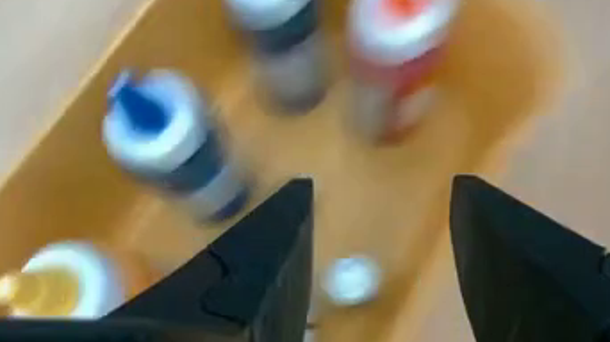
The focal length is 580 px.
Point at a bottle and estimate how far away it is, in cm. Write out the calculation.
Position in the image: (166, 146)
Edge pixels: (129, 171), (213, 125)
Span in the image = sqrt((213 - 129)^2 + (171 - 125)^2) = 96 px
Actual span ≈ 3.1 cm
Depth = focal length * actual span / span in the image = 580 * 3.1 / 96 = 18.7 cm
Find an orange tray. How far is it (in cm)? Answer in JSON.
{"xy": [66, 198], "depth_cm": 22.0}
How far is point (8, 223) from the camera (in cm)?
19.7
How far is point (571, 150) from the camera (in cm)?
26.5
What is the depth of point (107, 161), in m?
0.235
